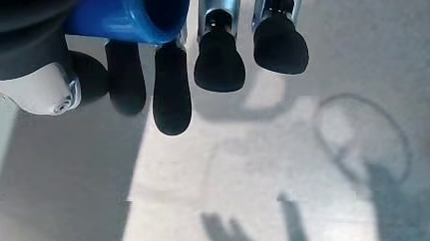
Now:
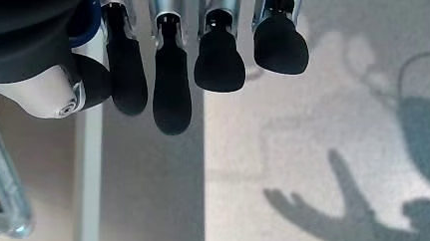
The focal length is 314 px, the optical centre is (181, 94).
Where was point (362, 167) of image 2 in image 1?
[304, 211]
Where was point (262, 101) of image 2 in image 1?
[216, 118]
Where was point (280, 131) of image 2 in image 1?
[228, 155]
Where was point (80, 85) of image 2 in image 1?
on the gripper
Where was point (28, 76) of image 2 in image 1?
on the gripper
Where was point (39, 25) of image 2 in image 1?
on the gripper
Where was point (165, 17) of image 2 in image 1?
moved
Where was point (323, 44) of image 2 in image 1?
hidden
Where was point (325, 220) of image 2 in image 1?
out of view
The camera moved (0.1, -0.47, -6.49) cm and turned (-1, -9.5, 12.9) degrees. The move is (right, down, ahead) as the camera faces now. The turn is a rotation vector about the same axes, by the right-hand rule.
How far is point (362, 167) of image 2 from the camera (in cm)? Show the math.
In image 1: (304, 211)
Lens distortion: small
With the camera's turn undone = (304, 211) rotated by (1, 9.5, -12.9) degrees = (393, 176)
Shift in x = 393 - 362 = 31 px
Pixels from centre = 393 - 181 = 212 px
Depth = (focal length * move right - pixels from centre * move ahead) / shift = (314 * 0.1 - 212 * (-6.49)) / 31 = (31.4 - (-1375.88)) / 31 = 1407.28 / 31 = 45.4 cm
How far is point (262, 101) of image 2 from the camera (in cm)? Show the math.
In image 1: (216, 118)
Lens distortion: small
With the camera's turn undone = (216, 118) rotated by (1, 9.5, -12.9) degrees = (274, 99)
Shift in x = 274 - 262 = 12 px
Pixels from centre = 274 - 181 = 93 px
Depth = (focal length * move right - pixels from centre * move ahead) / shift = (314 * 0.1 - 93 * (-6.49)) / 12 = (31.4 - (-603.57)) / 12 = 634.97 / 12 = 52.9 cm
